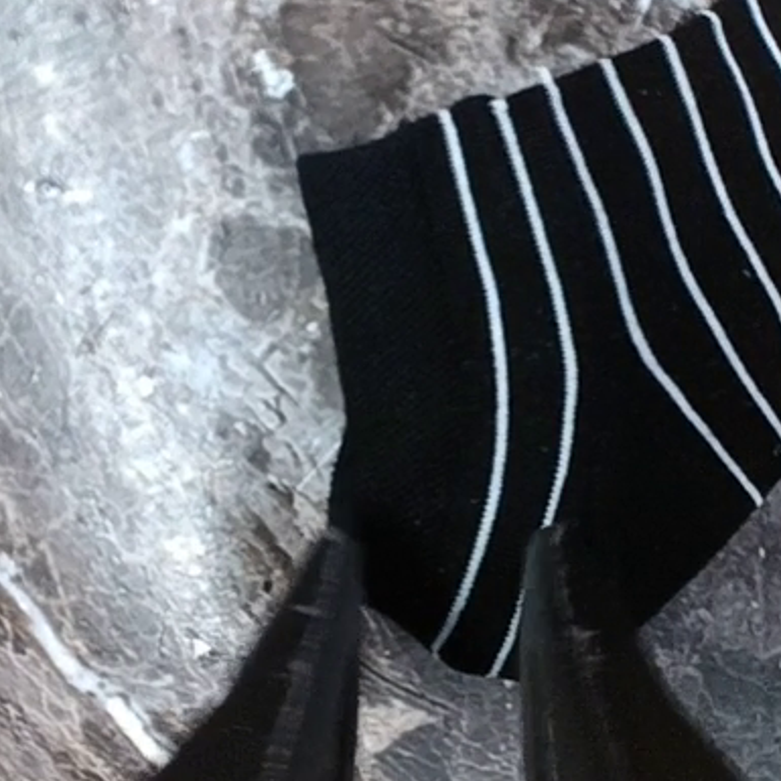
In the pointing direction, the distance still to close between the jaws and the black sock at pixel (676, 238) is 4.3 centimeters.
